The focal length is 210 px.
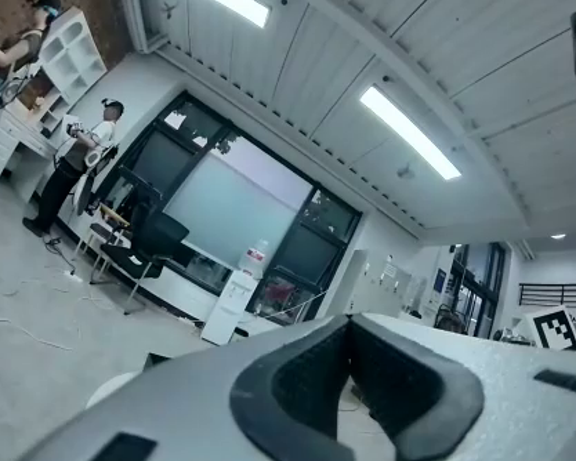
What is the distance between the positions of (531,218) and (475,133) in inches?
64.65

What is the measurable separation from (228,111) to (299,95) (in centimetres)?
127.0

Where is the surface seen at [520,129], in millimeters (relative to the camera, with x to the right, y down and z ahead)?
(1989, -894, 966)

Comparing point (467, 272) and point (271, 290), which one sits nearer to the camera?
point (271, 290)

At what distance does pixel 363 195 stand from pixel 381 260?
1130 mm

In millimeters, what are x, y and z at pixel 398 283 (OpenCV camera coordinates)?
(1634, 852, 2827)

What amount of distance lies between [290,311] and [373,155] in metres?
2.664

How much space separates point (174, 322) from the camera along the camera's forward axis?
2326 millimetres

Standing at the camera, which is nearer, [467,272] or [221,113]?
[221,113]

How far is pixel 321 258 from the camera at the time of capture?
11.272ft

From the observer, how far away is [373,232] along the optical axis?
336.2 centimetres

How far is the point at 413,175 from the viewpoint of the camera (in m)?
1.951

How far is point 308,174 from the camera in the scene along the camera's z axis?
344.4cm

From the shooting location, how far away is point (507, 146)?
3.891ft

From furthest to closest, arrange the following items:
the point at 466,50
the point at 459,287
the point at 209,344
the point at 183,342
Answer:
the point at 459,287 > the point at 209,344 > the point at 183,342 > the point at 466,50

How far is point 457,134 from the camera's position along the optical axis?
1323mm

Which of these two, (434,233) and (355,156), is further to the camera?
(434,233)

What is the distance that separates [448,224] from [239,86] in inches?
162.61

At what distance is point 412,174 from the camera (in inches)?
76.57

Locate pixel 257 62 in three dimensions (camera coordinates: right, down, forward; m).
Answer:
(-0.495, -2.049, 2.189)

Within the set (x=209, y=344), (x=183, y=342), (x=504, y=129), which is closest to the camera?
(x=504, y=129)

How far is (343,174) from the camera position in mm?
3161

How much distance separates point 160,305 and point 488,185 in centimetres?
433.1
